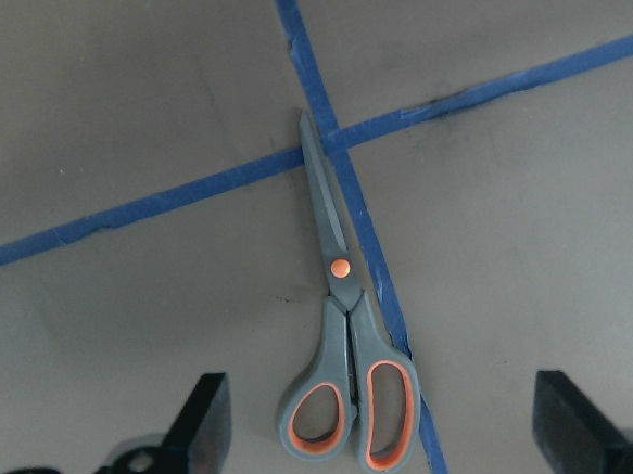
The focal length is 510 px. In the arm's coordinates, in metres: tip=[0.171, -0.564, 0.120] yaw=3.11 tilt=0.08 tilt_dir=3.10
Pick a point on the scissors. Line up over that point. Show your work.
Scissors: at (352, 349)
Spot straight below the gripper: (353, 283)
Error right in the image ≈ -0.002 m
Error up in the image ≈ -0.038 m
Image right, in the arm's axes = (cos(yaw), sin(yaw)) = (cos(3.11), sin(3.11)) = (-1.000, 0.032)
Image up, in the arm's axes = (-sin(yaw), cos(yaw)) = (-0.032, -1.000)
Move = error right * image right + error up * image up = -0.002 * (-1.000, 0.032) + (-0.038) * (-0.032, -1.000) = (0.003, 0.038) m
Goal = tip + move = (0.171, -0.564) + (0.003, 0.038) = (0.174, -0.526) m
Distance to move = sqrt(0.003^2 + 0.038^2) = 0.038 m
Already lined up (within 0.02 m)? 0.038 >= 0.02, so no
